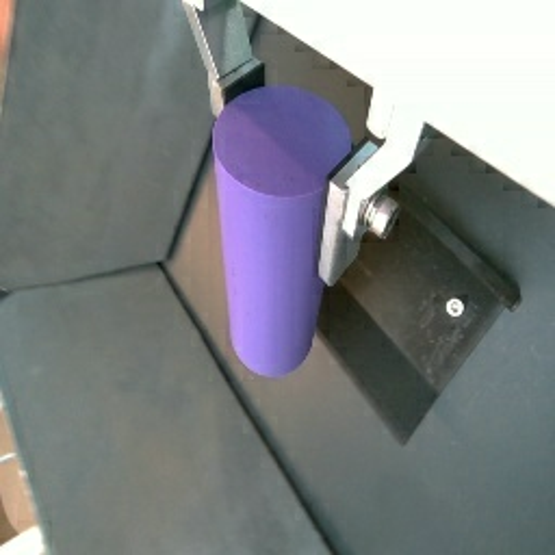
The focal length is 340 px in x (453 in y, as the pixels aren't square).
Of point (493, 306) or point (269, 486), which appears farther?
point (269, 486)

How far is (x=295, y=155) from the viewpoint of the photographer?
11.2cm

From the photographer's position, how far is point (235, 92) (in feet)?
0.423

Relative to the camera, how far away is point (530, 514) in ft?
0.727

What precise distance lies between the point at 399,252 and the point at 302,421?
5.92 inches

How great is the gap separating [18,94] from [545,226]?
476mm

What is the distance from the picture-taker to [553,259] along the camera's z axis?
0.688ft

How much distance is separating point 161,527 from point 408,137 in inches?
13.15

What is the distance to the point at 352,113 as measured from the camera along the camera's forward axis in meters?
0.282

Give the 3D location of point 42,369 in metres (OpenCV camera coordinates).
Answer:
(-0.265, 0.080, 0.388)

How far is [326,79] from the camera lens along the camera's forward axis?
0.294m

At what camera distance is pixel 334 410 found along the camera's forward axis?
0.301 metres

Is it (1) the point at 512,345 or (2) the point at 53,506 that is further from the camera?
(2) the point at 53,506

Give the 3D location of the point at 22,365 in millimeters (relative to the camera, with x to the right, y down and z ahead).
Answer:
(-291, 77, 392)

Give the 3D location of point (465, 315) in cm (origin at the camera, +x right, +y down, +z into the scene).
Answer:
(13.4, 2.0, 23.3)

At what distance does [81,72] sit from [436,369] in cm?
39.1

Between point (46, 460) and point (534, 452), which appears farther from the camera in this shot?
point (46, 460)

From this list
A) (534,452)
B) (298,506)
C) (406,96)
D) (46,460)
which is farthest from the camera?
(46,460)

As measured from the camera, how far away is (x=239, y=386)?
366 millimetres

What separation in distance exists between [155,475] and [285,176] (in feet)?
1.004

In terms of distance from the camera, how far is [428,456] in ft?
0.842

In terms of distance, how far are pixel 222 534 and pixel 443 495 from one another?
191mm

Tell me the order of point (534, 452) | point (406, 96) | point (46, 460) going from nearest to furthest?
point (406, 96)
point (534, 452)
point (46, 460)
